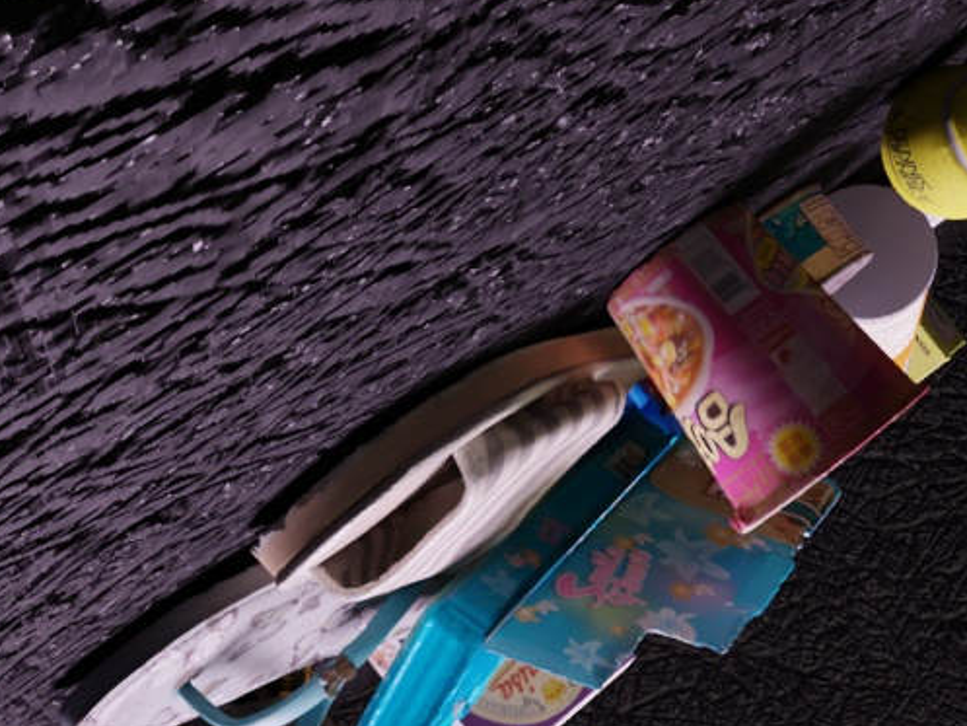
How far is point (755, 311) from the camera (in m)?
0.849
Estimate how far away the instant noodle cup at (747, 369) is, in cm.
72.4
